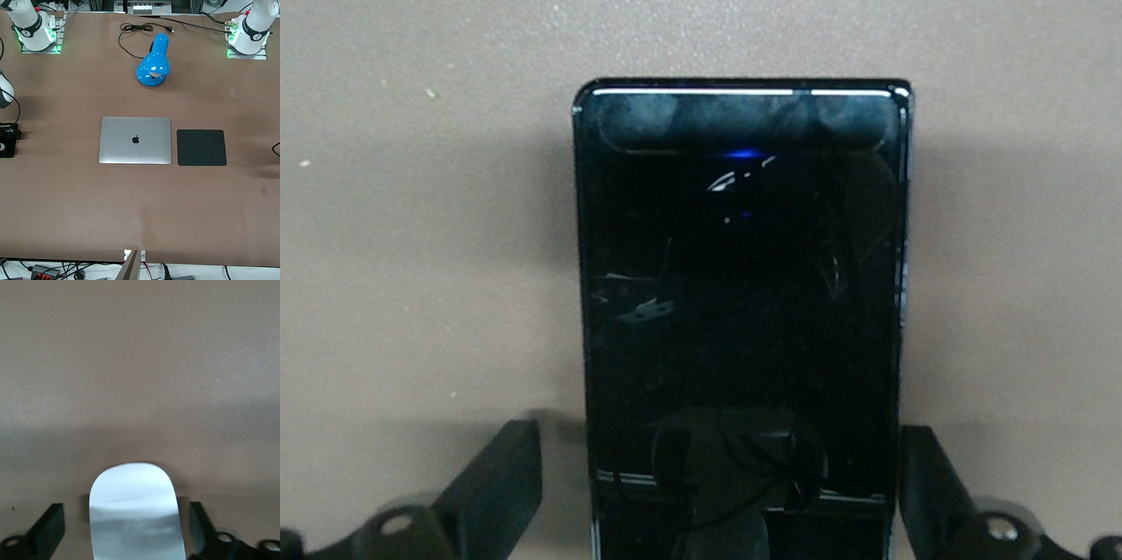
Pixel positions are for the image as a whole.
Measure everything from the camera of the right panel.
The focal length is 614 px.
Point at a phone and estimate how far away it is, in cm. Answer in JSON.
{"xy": [744, 341], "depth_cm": 12.7}
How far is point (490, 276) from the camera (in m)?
0.141
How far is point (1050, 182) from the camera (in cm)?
13.8
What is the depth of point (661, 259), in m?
0.124
